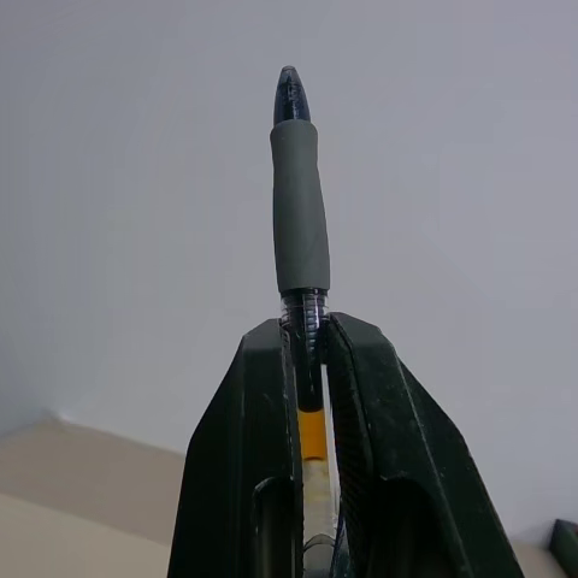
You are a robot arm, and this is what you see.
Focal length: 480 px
In a coordinate system for this image where y increases upward, would the black cap @ (290, 105) get a higher y value than the grey grip @ (301, 246)?
Answer: yes
Suppose the picture is drawn on a screen starting at its top row. Which shows up first, the grey grip @ (301, 246) or the black cap @ (290, 105)?
Answer: the black cap
